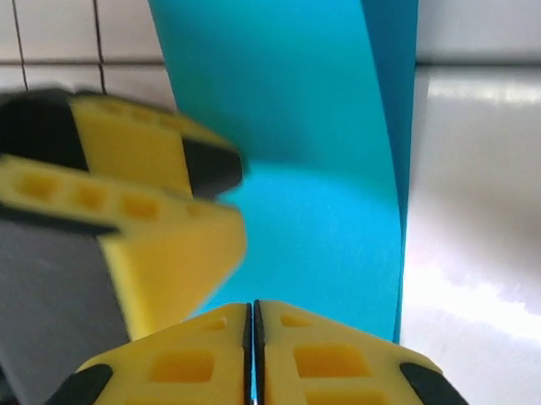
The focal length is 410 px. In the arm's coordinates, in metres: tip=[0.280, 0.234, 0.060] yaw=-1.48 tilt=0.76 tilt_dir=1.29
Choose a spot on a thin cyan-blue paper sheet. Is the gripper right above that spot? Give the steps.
Thin cyan-blue paper sheet: pixel (284, 19)
Spot straight below the gripper: (357, 254)
Gap right in the picture ≈ -0.020 m
Gap up in the picture ≈ 0.072 m
Picture right, in the arm's axes = (cos(yaw), sin(yaw)) = (cos(-1.48), sin(-1.48)) = (0.091, -0.996)
Picture up, in the arm's axes = (-sin(yaw), cos(yaw)) = (0.996, 0.091)
Move = gap right * picture right + gap up * picture up = -0.020 * (0.091, -0.996) + 0.072 * (0.996, 0.091) = (0.070, 0.026) m
New position = tip + move = (0.280, 0.234) + (0.070, 0.026) = (0.350, 0.260) m
Distance to move = sqrt(0.070^2 + 0.026^2) = 0.075 m
Lined up (within 0.02 m)? 0.075 >= 0.02, so no
